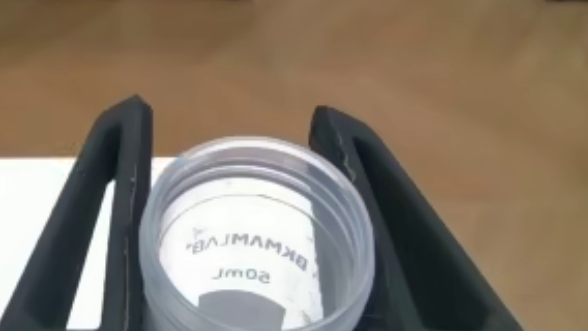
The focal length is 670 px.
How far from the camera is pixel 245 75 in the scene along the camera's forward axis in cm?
148.8

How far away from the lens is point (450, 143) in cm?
151.2

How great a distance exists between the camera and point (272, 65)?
153.4cm

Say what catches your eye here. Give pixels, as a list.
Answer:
- clear empty tube [259,276]

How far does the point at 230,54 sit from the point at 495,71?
66.4 cm

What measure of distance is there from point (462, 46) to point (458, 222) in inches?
23.55

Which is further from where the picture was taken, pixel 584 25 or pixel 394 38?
pixel 584 25

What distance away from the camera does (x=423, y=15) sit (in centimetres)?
183.2

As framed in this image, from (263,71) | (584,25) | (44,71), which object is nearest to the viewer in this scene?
(44,71)

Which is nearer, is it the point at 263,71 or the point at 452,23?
the point at 263,71

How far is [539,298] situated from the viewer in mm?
1283

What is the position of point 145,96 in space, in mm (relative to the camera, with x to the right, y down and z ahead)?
(-307, -143, 1361)

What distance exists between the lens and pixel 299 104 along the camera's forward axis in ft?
4.818

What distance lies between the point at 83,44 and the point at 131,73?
0.440 ft

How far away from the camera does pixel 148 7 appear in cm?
156.1

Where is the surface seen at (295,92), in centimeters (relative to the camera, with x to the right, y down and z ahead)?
(-0.3, -16.1, 149.3)

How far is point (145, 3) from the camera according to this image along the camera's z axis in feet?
5.155

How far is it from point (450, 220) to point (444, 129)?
0.866ft
